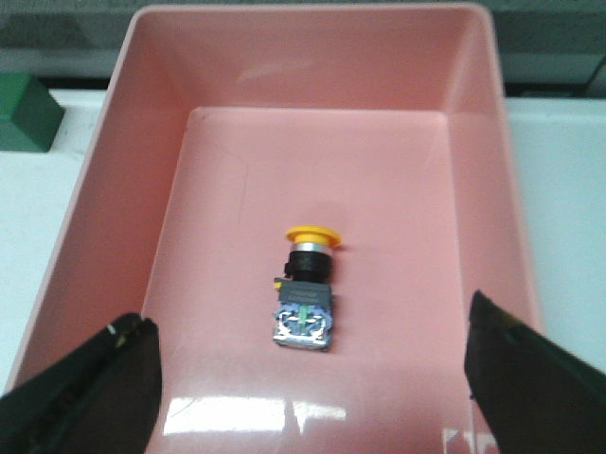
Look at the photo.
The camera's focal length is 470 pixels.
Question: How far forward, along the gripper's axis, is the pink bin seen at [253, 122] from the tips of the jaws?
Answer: 0.298 meters

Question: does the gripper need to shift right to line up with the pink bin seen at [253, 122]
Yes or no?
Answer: No

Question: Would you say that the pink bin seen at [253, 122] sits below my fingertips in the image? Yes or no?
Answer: No

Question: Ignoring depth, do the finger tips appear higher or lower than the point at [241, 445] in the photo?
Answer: Higher

